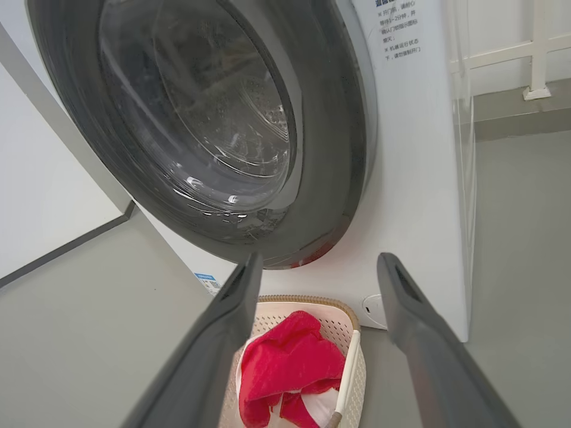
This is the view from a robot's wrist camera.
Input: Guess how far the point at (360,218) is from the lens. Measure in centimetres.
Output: 37.7 centimetres
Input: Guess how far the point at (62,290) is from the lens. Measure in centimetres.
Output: 130.2 centimetres
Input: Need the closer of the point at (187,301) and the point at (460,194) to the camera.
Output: The point at (460,194)
